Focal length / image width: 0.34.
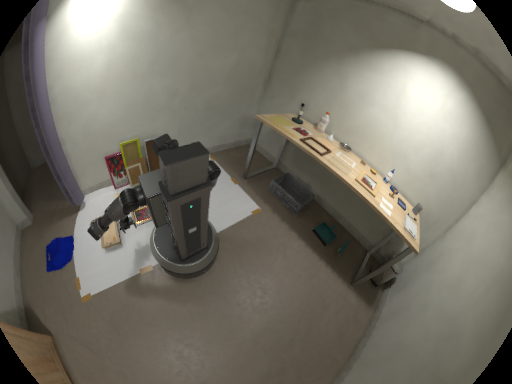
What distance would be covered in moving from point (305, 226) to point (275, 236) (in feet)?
1.37

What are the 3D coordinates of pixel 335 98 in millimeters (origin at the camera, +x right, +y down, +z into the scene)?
(865, -1018, 1575)

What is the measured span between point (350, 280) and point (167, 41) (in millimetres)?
2957

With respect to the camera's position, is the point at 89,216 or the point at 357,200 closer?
the point at 89,216

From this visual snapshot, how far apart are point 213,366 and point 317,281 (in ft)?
3.89

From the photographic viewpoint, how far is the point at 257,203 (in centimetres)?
197.2

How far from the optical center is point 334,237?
1.88 meters

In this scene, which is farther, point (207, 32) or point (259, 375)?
point (207, 32)

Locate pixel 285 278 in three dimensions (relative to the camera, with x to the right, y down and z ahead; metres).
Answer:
(0.264, 0.774, 1.417)

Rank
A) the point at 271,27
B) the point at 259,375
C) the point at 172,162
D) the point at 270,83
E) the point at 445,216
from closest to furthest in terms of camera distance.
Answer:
the point at 172,162 → the point at 259,375 → the point at 445,216 → the point at 271,27 → the point at 270,83

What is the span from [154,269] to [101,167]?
1226mm

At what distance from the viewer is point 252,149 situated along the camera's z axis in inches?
74.25

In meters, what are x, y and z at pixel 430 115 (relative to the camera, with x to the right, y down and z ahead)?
(1.582, -0.694, 0.898)

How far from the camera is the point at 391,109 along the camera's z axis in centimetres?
118.4

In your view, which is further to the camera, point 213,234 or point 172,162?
point 213,234

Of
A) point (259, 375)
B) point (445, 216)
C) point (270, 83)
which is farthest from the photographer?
point (270, 83)

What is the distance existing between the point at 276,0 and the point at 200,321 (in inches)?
129.60

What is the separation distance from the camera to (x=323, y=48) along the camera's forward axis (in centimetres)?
138.1

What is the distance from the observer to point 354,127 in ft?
5.10

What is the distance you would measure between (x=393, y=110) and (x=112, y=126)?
2692 mm

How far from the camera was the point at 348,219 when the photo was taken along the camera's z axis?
197.7 cm

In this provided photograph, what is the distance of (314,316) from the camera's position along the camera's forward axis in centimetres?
119.4

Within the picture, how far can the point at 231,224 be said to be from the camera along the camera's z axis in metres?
1.69
